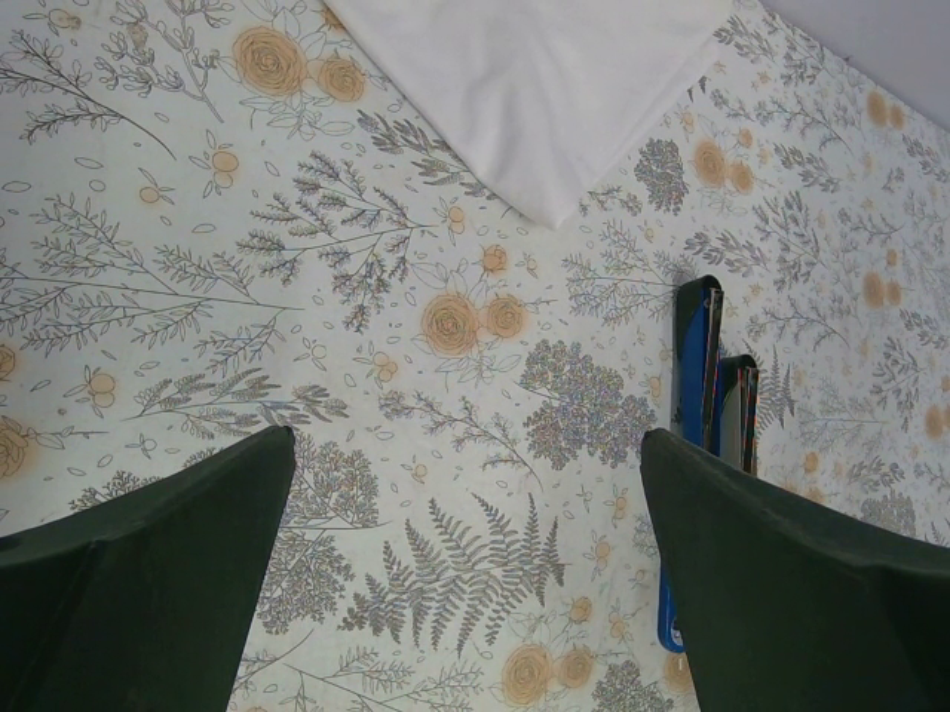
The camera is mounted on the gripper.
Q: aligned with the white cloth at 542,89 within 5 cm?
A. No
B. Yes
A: A
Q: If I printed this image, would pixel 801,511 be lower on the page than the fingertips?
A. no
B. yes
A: B
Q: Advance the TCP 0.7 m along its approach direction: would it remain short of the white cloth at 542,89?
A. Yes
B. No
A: B
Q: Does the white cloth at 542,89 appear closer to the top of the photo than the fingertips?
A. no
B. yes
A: B
